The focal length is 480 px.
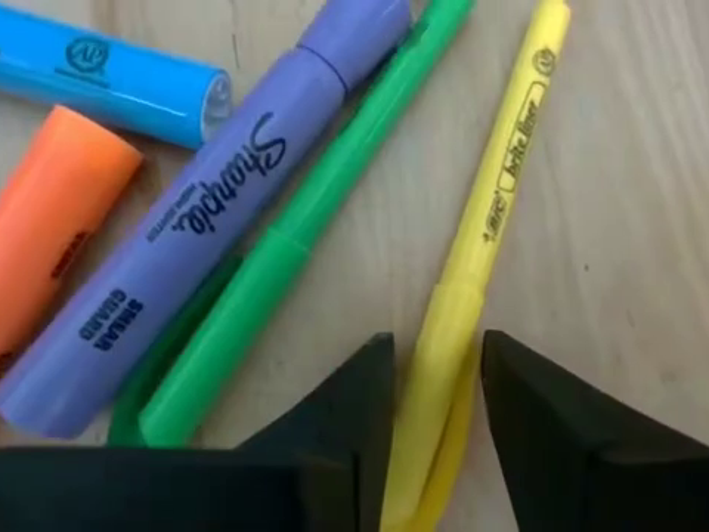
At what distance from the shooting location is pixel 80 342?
9.1 cm

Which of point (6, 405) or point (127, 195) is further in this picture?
point (127, 195)

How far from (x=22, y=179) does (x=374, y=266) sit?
0.07 meters

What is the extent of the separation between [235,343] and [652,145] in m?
0.11

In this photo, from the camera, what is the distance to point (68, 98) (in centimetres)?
10.1

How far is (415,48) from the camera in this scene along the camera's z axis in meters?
0.11

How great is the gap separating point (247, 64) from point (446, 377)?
0.282 feet

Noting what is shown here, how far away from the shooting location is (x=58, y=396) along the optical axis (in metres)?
0.09

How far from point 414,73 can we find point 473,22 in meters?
0.03

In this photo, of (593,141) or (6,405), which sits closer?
(6,405)

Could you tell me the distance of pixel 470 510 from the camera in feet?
0.34

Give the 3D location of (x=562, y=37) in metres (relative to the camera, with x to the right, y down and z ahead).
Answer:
(0.050, -0.055, 0.112)

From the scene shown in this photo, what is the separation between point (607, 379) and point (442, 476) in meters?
0.04

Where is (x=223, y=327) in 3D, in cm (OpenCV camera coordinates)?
(-2.5, 1.2, 9.6)

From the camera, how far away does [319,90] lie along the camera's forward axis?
0.10 m

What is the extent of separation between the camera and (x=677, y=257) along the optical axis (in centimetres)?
10.8

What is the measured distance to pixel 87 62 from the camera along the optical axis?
9.9 centimetres

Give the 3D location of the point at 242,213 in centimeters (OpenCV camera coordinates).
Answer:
(-2.2, -1.0, 9.7)

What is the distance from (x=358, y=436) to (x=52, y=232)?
75 millimetres

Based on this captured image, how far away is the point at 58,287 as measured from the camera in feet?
0.34
